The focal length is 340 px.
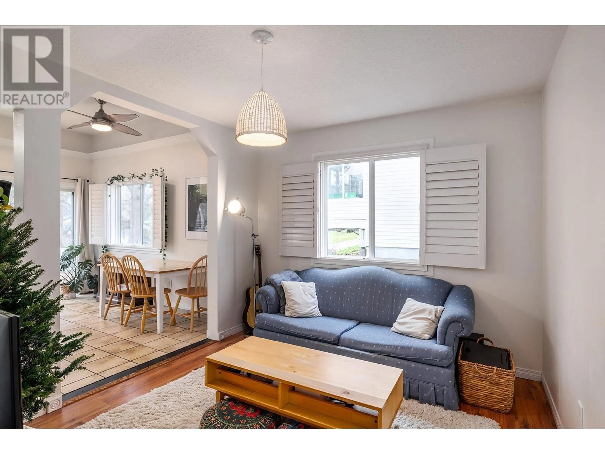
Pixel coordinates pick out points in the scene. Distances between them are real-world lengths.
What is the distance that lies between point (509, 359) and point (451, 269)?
0.97m

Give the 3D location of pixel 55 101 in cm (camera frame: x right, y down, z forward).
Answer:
(-181, -92, 246)

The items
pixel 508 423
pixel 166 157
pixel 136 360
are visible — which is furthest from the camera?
pixel 166 157

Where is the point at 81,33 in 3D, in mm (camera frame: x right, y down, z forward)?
(-1349, -1181, 2045)

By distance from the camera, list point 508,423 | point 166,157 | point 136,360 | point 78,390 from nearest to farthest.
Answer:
point 508,423
point 78,390
point 136,360
point 166,157

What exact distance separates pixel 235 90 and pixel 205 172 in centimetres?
209

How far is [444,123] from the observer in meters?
3.35

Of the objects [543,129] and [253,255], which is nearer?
[543,129]

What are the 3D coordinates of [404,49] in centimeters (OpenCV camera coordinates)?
(68, -118, 224)

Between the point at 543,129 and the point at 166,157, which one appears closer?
the point at 543,129

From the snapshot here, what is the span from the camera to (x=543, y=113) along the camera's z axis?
283 centimetres

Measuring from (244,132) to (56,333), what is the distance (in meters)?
1.51

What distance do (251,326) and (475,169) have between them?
9.81 feet

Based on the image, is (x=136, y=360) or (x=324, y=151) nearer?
(x=136, y=360)

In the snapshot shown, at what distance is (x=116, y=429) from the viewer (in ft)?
5.22

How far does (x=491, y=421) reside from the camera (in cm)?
227

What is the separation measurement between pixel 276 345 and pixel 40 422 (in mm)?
1656

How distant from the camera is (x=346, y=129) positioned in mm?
3916

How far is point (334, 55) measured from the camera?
7.65 ft

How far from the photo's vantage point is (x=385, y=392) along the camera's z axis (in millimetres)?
1864

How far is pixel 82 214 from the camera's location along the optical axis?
6.21 m

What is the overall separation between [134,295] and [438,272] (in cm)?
363

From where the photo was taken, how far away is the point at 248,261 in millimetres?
4371
